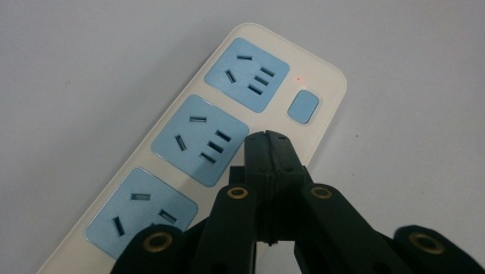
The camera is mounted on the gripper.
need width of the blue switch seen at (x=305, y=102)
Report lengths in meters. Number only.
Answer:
0.011
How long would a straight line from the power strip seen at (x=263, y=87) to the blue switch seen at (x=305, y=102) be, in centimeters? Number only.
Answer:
2.3
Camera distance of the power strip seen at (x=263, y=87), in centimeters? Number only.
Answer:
12.6
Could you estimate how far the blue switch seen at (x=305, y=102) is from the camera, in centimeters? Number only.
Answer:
12.6
